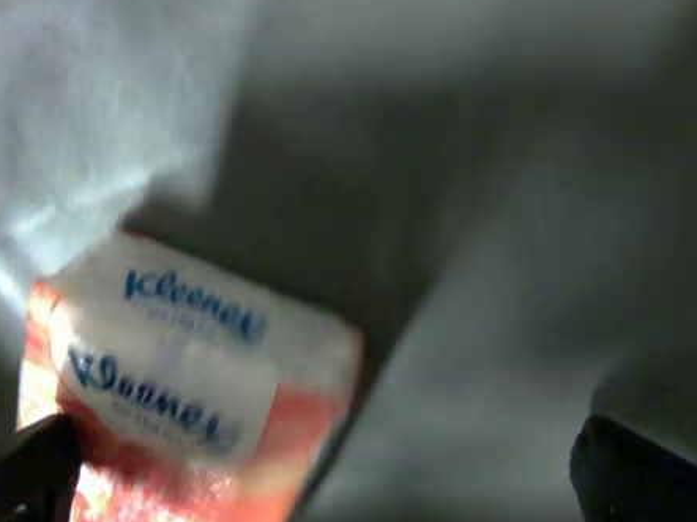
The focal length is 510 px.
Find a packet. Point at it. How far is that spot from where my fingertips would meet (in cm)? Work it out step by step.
Where the fingertips would meet: pixel (319, 445), depth ~ 9.5 cm
Packet: pixel (196, 368), depth ~ 8.1 cm
Ahead = object depth - fingertip depth = 8.1 - 9.5 = -1.4 cm
Right of the fingertips ~ -1.9 cm
Down from the fingertips ~ -1.7 cm
Distance = sqrt(ahead**2 + right**2 + down**2) = sqrt((-1.4)**2 + (-1.9)**2 + (-1.7)**2) = 2.9 cm
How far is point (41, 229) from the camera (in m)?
0.10
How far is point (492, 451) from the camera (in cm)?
10.5
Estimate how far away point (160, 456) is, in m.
0.09
